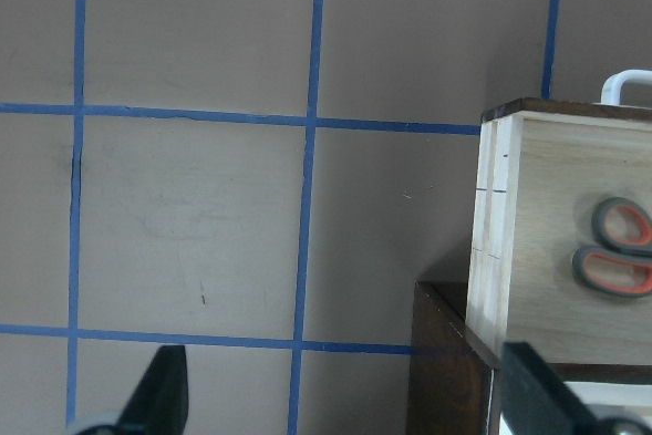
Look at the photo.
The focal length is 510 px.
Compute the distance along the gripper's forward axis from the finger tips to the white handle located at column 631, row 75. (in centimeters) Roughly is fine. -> 24 centimetres
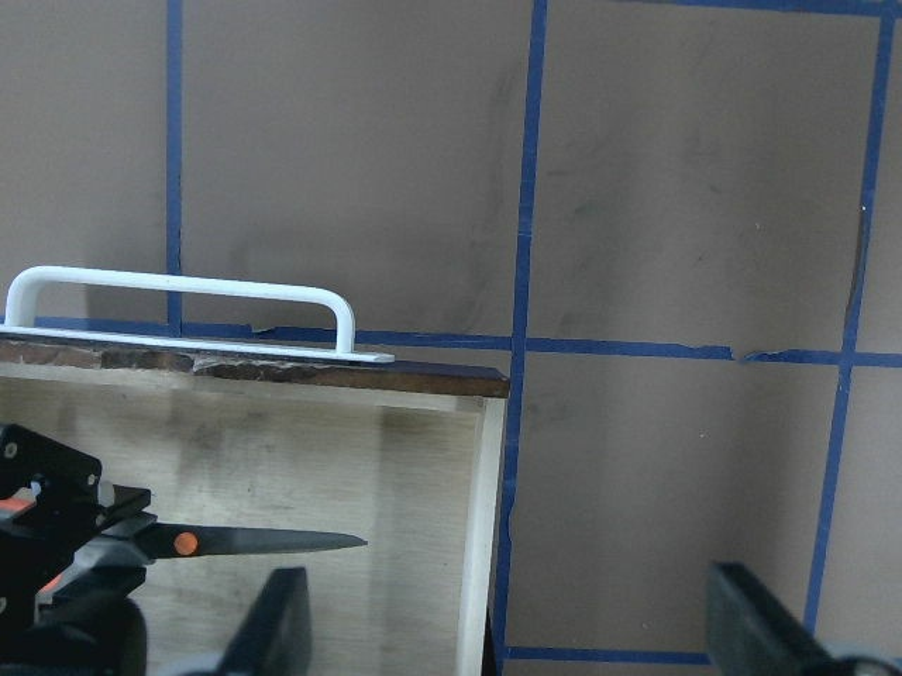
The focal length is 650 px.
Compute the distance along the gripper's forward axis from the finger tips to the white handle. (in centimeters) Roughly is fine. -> 16 centimetres
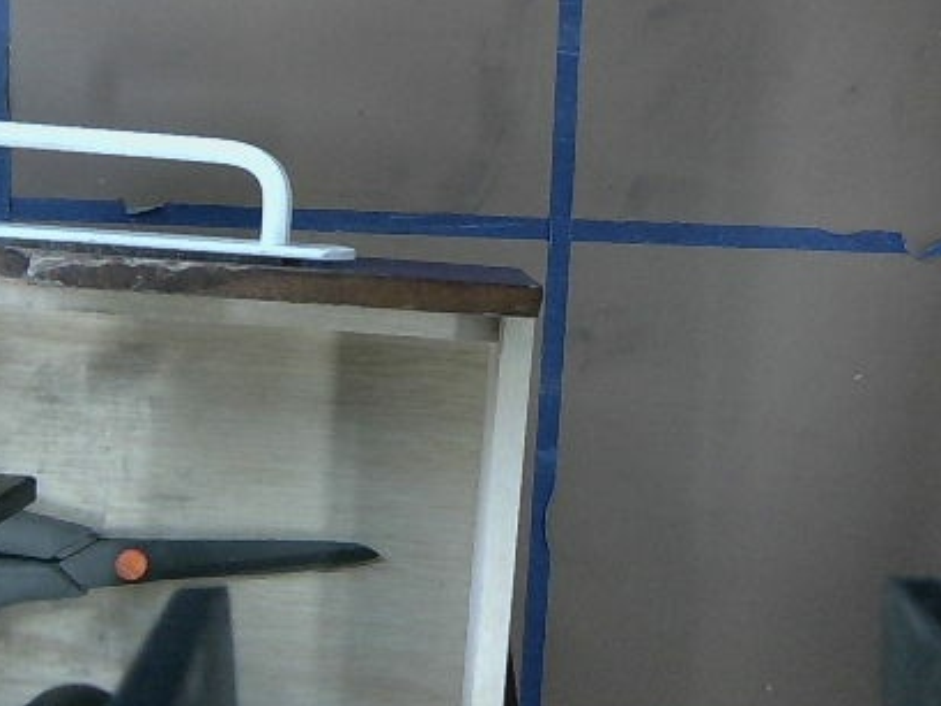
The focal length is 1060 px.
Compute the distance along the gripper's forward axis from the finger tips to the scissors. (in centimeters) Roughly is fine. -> 19 centimetres
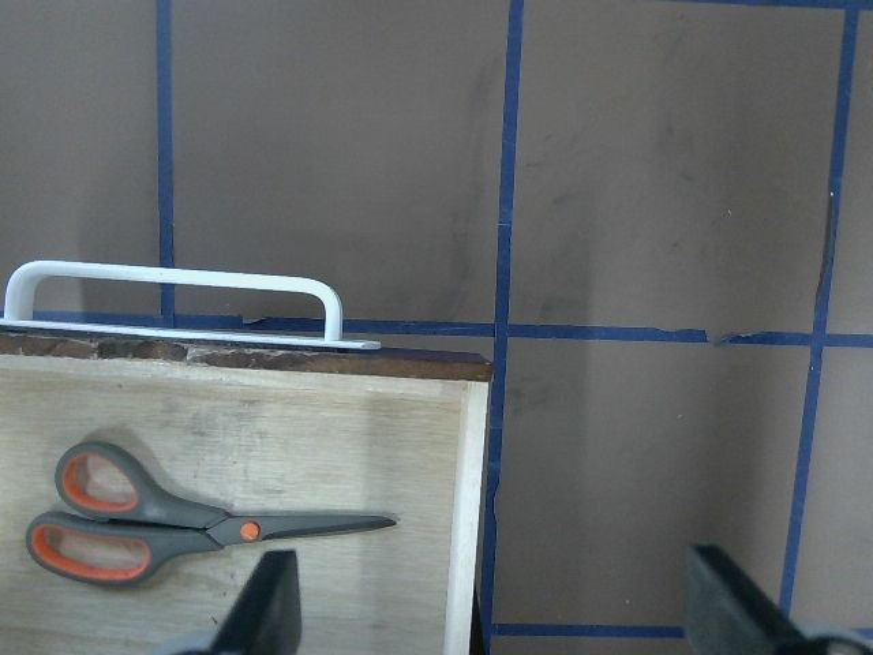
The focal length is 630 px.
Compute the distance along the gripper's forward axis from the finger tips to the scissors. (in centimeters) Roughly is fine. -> 19 centimetres
